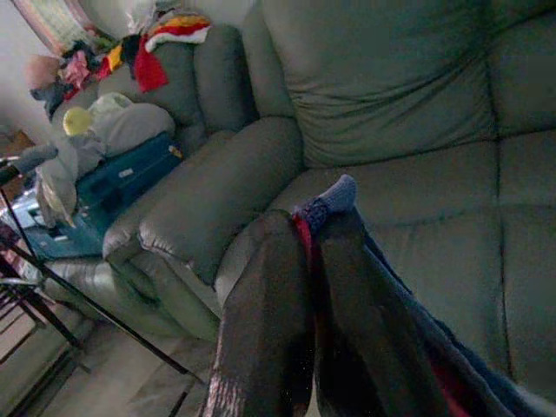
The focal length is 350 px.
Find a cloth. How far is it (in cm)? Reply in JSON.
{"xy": [189, 28], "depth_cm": 115.1}
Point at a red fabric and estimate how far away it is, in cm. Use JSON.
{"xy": [151, 77], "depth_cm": 117.5}
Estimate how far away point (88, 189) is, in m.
0.932
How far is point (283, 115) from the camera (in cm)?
103.8
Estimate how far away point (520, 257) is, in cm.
45.7
